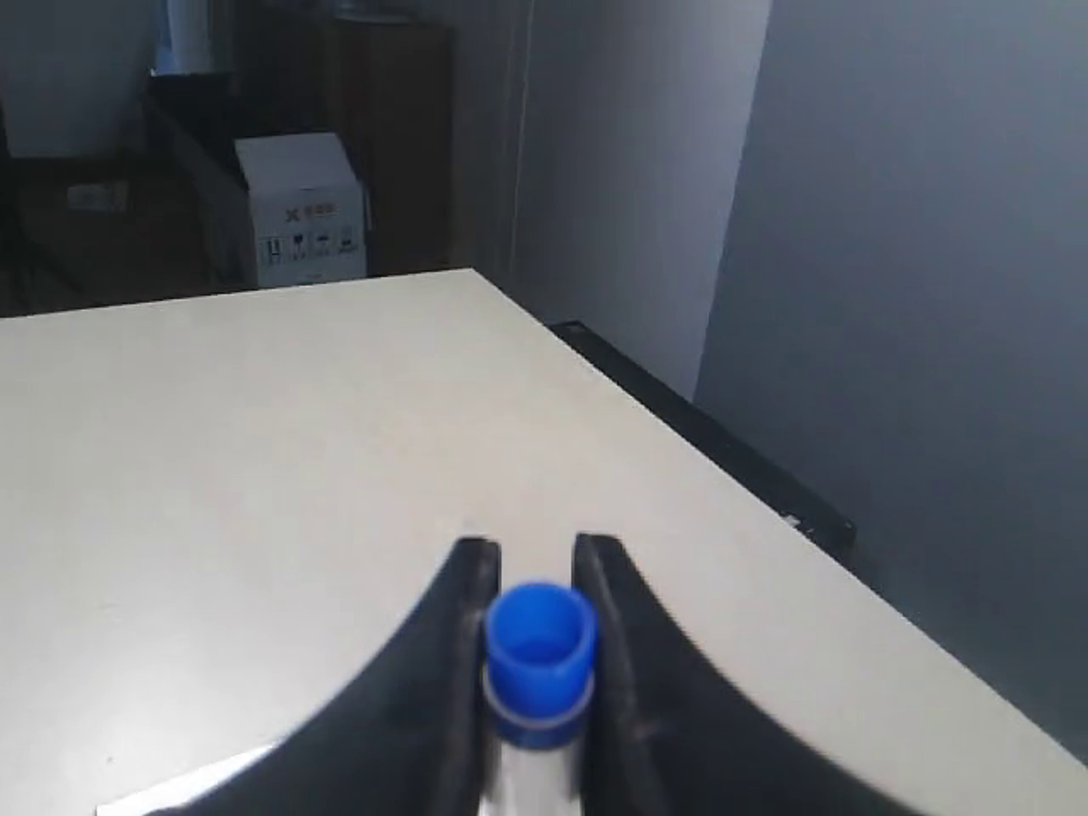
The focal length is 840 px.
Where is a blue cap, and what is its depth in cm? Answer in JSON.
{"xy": [541, 624], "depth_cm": 9.4}
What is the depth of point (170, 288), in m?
1.828
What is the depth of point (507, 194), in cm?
163.4
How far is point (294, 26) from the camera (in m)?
1.732
